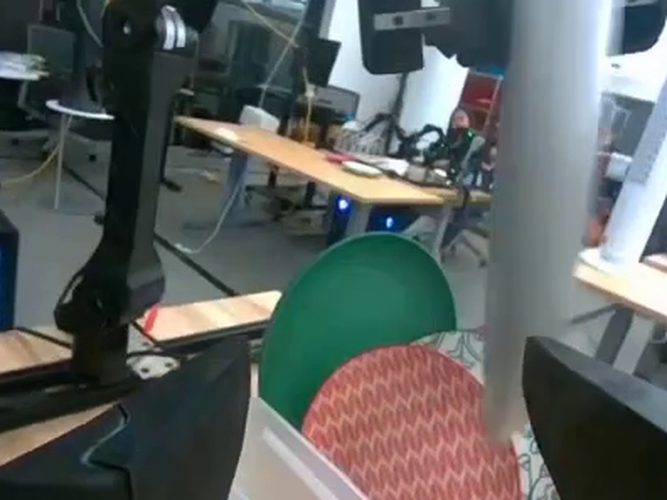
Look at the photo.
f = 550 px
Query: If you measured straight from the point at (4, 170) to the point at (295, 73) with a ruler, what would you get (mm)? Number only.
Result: 2145
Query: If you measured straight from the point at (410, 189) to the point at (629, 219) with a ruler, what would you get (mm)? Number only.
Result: 1388
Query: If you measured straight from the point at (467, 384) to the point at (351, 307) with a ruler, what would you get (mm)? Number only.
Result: 137
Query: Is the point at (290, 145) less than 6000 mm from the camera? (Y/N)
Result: Y.
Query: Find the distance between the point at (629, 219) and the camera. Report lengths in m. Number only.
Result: 2.031
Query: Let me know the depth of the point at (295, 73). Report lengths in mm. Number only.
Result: 4190
